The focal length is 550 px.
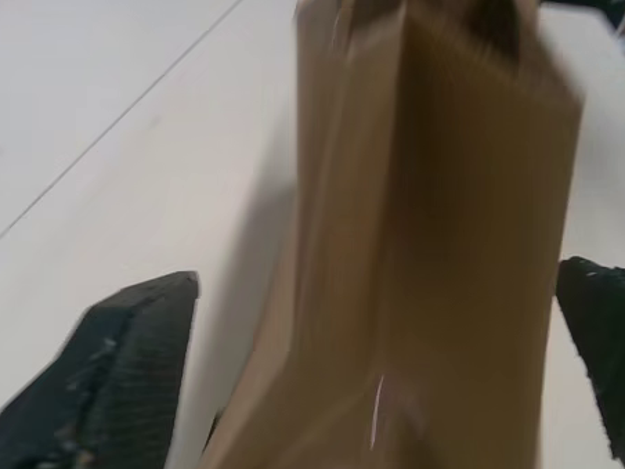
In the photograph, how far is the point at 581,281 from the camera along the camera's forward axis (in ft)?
0.296

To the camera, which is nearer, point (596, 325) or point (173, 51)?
point (596, 325)

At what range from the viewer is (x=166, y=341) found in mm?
85

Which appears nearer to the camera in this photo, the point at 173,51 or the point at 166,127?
the point at 166,127

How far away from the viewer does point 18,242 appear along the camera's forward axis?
0.257 metres

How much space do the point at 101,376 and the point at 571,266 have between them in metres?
0.076

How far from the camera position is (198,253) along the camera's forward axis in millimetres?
258

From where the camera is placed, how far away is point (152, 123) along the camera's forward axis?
0.350 metres

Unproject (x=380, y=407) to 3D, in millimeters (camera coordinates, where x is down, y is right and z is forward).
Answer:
(52, 21, 165)

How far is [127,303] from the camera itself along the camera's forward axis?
80 mm

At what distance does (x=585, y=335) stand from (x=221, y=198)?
0.227 m

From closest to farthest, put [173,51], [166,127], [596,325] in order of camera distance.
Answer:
[596,325] < [166,127] < [173,51]

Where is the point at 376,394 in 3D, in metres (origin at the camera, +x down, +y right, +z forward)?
(0.048, 0.019, 0.164)

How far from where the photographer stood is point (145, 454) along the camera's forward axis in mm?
72

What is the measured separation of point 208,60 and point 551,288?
15.10 inches

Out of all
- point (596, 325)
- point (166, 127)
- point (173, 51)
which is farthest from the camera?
point (173, 51)

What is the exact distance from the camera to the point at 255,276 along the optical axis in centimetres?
24.9

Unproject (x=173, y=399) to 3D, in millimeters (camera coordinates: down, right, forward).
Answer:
(25, -21, 84)

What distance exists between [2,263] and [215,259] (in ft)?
0.300

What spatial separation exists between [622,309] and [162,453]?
0.070 m

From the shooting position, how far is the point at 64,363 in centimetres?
6.9

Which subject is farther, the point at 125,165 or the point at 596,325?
the point at 125,165

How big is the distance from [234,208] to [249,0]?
13.55 inches
